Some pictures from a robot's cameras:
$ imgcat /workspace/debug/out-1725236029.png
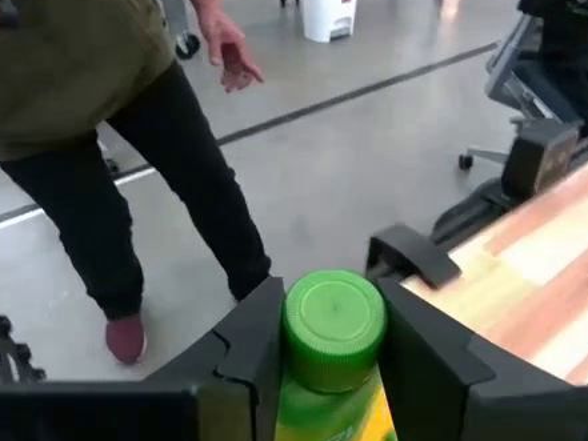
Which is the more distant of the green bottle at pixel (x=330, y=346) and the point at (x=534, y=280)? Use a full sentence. From the camera's viewpoint, the farther of the green bottle at pixel (x=330, y=346) and the point at (x=534, y=280) is the point at (x=534, y=280).
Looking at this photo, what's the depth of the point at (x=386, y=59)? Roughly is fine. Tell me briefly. The depth of the point at (x=386, y=59) is 2.8 m.
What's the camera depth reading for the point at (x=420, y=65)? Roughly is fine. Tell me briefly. The point at (x=420, y=65) is at a depth of 2.7 m.
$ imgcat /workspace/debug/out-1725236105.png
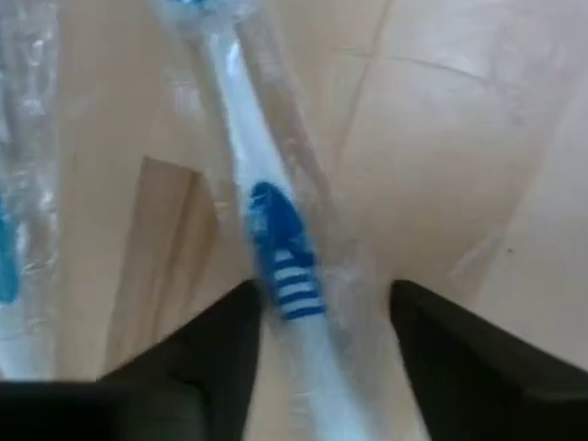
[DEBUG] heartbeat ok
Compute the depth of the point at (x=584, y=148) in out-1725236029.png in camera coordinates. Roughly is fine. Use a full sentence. The camera sees the point at (x=584, y=148) in out-1725236029.png at a depth of 0.4 m.
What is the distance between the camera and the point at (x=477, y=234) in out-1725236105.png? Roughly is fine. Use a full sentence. The depth of the point at (x=477, y=234) in out-1725236105.png is 0.1 m.
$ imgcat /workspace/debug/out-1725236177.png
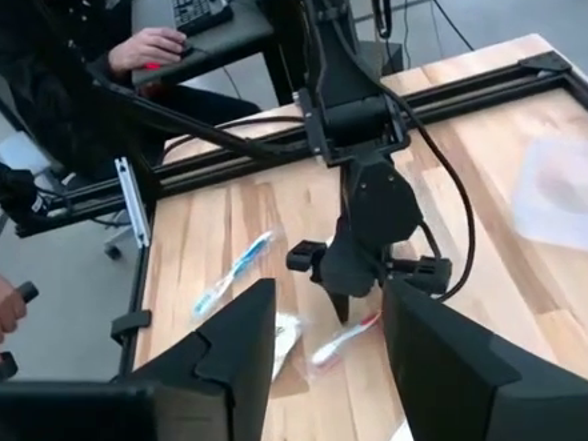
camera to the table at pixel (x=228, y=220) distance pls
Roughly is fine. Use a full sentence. The camera sees the table at pixel (x=228, y=220) at a depth of 0.7 m.
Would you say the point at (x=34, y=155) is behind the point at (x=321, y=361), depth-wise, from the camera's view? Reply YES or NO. YES
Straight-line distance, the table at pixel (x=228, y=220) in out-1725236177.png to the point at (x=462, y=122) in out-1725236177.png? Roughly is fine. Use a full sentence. The real-world distance between the table at pixel (x=228, y=220) in out-1725236177.png and the point at (x=462, y=122) in out-1725236177.png is approximately 0.4 m.
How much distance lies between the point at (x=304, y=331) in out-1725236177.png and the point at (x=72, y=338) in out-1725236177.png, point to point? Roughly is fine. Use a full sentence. The distance separating the point at (x=304, y=331) in out-1725236177.png and the point at (x=72, y=338) in out-1725236177.png is roughly 1.6 m.
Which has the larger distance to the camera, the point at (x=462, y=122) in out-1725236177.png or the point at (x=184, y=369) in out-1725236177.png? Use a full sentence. Seen from the camera, of the point at (x=462, y=122) in out-1725236177.png and the point at (x=184, y=369) in out-1725236177.png the further one is the point at (x=462, y=122) in out-1725236177.png.
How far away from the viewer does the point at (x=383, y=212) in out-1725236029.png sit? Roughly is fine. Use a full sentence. By my estimate, the point at (x=383, y=212) in out-1725236029.png is 1.7 m from the camera.
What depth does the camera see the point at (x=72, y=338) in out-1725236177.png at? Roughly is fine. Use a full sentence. From where the picture was taken, the point at (x=72, y=338) in out-1725236177.png is about 1.8 m away.
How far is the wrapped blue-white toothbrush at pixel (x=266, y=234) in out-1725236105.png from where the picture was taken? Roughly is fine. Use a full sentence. The camera is separated from the wrapped blue-white toothbrush at pixel (x=266, y=234) in out-1725236105.png by 0.1 m.
